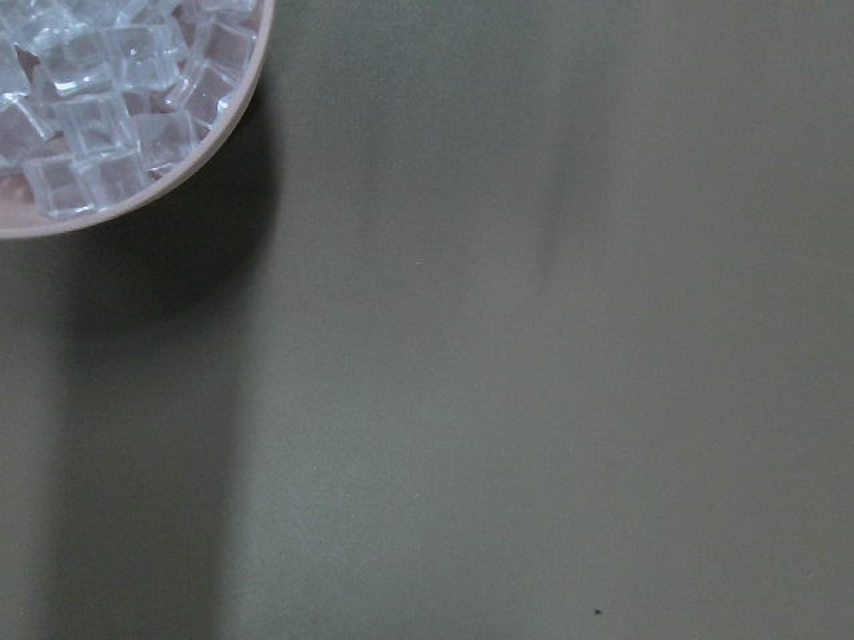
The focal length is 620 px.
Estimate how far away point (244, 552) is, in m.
0.342
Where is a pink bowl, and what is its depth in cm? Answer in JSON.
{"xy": [14, 199], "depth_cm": 27.4}
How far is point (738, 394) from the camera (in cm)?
36.6
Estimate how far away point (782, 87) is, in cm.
35.2
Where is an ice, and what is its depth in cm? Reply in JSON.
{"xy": [167, 136], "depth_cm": 26.0}
